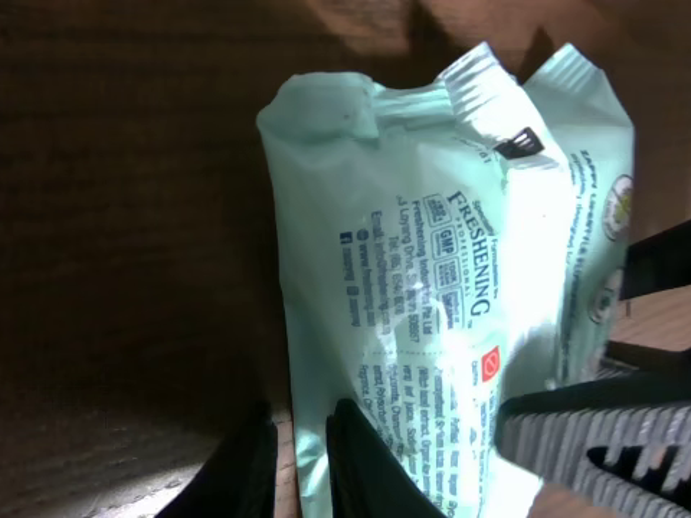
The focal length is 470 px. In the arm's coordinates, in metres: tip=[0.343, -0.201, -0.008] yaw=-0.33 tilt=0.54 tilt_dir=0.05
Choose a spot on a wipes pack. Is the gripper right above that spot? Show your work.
Wipes pack: at (429, 202)
Where the gripper would land: (294, 425)
Error right in the picture ≈ 0.017 m
Error up in the picture ≈ 0.047 m
Picture right, in the arm's axes = (cos(yaw), sin(yaw)) = (cos(-0.33), sin(-0.33)) = (0.946, -0.324)
Picture up, in the arm's axes = (-sin(yaw), cos(yaw)) = (0.324, 0.946)
Move = error right · picture right + error up · picture up = 0.017 · (0.946, -0.324) + 0.047 · (0.324, 0.946) = (0.031, 0.039) m
Goal = tip + move = (0.343, -0.201) + (0.031, 0.039) = (0.374, -0.162) m
Length of the move = √(0.031² + 0.039²) = 0.050 m
Lined up (within 0.02 m)? 0.050 ≥ 0.02, so no
